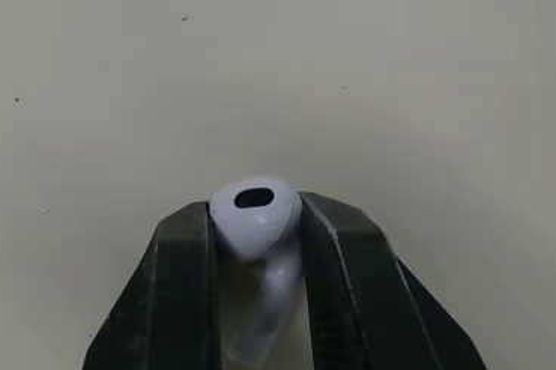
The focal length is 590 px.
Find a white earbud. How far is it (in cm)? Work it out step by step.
Location: (257, 212)
Edge pixels: (252, 180), (274, 342)
Size in pixels = √((274 − 252)² + (342 − 180)²) = 163 px
True size ≈ 2.6 cm
Depth = focal length × true size / size in pixels = 590 × 2.6 / 163 = 9.4 cm
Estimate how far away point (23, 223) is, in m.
0.100
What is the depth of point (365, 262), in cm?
7.3
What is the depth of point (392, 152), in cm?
10.5
